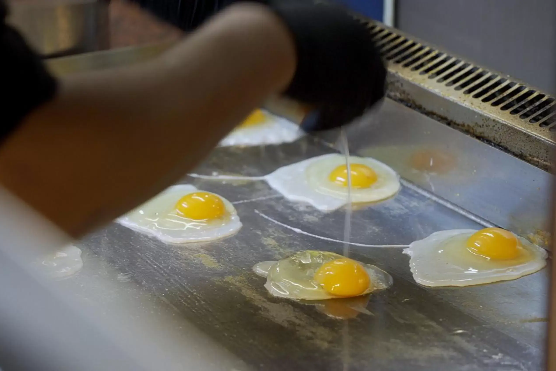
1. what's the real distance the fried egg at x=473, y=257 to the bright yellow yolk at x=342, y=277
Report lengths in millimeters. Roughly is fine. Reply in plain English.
Going straight from the fried egg at x=473, y=257 to the bright yellow yolk at x=342, y=277 covers 111 mm.
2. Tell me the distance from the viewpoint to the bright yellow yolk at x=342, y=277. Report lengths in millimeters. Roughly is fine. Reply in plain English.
Measured from the camera, the bright yellow yolk at x=342, y=277 is 791 mm away.
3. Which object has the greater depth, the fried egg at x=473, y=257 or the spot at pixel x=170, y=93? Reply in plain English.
When the fried egg at x=473, y=257 and the spot at pixel x=170, y=93 are compared by camera distance, the farther is the fried egg at x=473, y=257.
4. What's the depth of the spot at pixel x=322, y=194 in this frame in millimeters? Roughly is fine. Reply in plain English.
The depth of the spot at pixel x=322, y=194 is 932 mm.
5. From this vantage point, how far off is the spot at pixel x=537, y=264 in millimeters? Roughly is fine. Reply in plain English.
In this image, the depth of the spot at pixel x=537, y=264 is roughly 827 mm.
